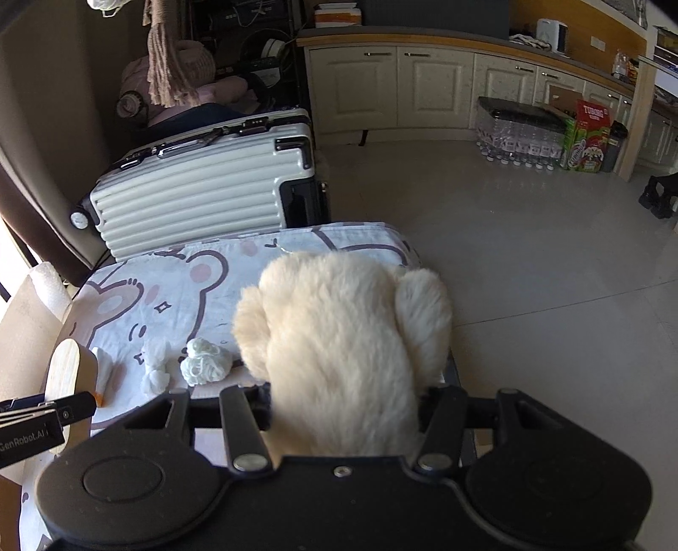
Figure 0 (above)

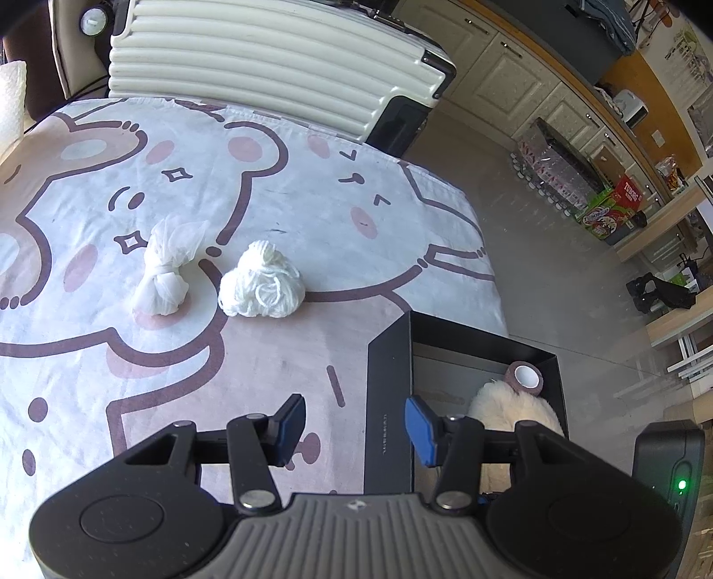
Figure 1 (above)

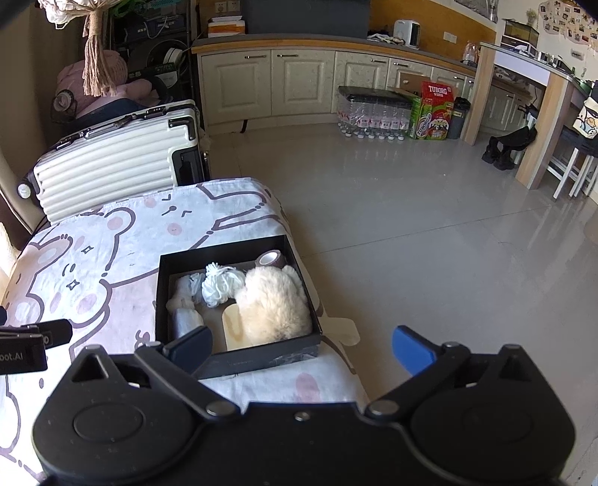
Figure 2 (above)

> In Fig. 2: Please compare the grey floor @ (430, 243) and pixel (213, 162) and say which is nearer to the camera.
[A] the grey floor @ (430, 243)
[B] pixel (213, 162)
A
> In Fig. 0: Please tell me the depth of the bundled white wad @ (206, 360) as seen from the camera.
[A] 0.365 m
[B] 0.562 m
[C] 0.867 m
A
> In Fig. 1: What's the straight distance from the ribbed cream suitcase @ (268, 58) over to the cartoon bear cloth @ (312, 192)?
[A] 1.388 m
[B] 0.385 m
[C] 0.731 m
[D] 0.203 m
D
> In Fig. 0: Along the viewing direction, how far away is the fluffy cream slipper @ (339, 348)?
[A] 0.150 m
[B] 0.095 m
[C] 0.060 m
B
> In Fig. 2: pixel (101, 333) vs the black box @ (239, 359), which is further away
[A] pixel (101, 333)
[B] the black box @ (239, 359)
A
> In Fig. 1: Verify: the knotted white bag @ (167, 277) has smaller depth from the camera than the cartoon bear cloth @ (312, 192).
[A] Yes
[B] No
A
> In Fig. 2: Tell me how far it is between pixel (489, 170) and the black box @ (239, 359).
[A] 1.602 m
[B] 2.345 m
A
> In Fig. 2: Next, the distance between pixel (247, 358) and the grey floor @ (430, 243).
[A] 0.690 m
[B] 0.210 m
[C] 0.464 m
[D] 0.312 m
A
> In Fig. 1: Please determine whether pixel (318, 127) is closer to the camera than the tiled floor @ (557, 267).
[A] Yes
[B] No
A
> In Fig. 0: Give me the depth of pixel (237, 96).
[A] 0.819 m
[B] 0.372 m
A
